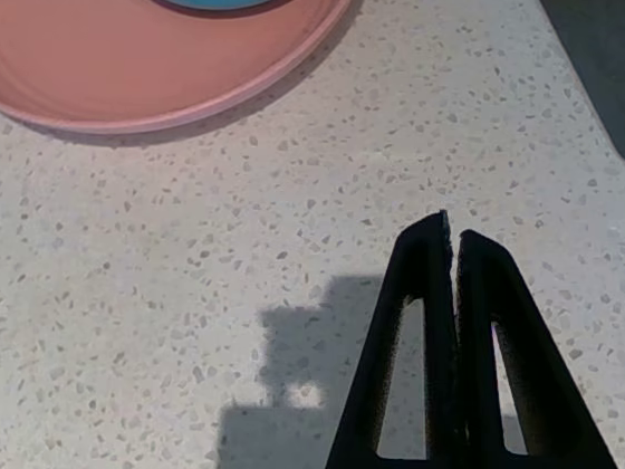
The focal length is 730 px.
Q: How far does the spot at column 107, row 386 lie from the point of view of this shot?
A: Estimated at 26.8 centimetres.
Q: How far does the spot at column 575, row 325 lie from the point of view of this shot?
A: Estimated at 25.3 centimetres.
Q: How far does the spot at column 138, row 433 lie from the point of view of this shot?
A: Estimated at 25.9 centimetres.
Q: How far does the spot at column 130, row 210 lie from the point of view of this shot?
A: Estimated at 29.7 centimetres.
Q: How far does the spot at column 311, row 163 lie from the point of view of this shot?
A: Estimated at 29.3 centimetres.
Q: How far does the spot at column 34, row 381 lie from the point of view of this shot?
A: Estimated at 27.4 centimetres.
